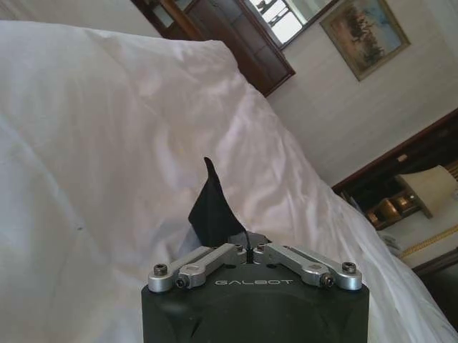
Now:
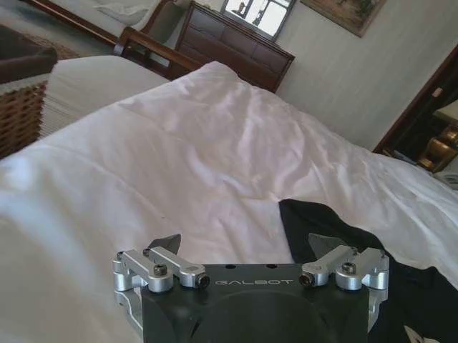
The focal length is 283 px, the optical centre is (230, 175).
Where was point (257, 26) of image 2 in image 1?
[271, 27]
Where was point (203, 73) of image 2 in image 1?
[205, 47]
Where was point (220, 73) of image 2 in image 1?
[222, 55]
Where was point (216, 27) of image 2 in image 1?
[232, 10]
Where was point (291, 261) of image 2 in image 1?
hidden
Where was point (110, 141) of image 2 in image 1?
[40, 72]
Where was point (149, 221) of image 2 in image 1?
[51, 231]
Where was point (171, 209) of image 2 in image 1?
[101, 213]
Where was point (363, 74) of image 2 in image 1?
[348, 115]
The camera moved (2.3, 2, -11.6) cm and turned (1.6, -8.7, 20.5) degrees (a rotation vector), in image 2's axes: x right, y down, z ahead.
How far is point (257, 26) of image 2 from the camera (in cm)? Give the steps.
Match in image 1: (271, 27)
Lens distortion: small
Without the rotation = (271, 27) rotated by (-1.6, 8.7, -20.5) degrees = (260, 21)
Shift in y = 21 - 26 = -5 px, too small to triangulate
Estimated depth: about 311.6 cm
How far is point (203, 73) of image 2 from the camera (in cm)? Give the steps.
Match in image 1: (205, 47)
Lens distortion: small
Without the rotation = (205, 47) rotated by (-1.6, 8.7, -20.5) degrees = (206, 67)
Shift in y = 67 - 73 = -6 px, too small to triangulate
Estimated depth: about 113.6 cm
